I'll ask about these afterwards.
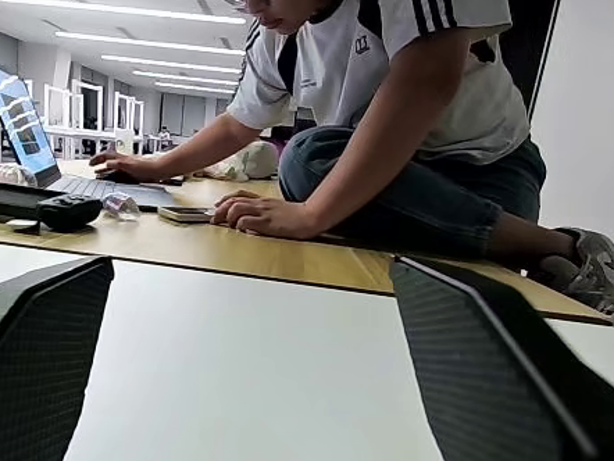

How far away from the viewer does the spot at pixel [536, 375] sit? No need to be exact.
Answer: roughly 6 cm
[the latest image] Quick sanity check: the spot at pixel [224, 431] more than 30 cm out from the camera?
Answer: no
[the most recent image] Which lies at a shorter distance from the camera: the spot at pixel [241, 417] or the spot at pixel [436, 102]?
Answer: the spot at pixel [241, 417]
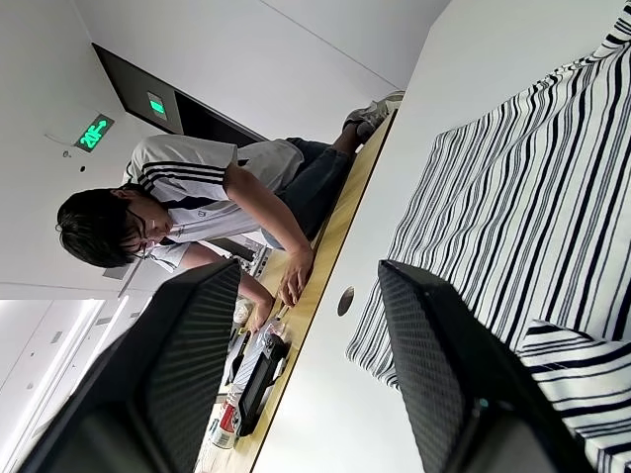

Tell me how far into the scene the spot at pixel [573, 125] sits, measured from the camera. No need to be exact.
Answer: roughly 22 cm
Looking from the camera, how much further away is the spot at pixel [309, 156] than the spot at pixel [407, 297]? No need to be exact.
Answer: roughly 106 cm
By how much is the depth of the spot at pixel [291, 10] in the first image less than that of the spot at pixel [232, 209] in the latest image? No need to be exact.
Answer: 32 cm
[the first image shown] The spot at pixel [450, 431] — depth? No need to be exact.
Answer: roughly 8 cm
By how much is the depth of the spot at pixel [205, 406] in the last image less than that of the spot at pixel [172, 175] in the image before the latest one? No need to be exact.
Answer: 95 cm
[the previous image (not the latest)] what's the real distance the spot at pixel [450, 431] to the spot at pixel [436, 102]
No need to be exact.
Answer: roughly 62 cm
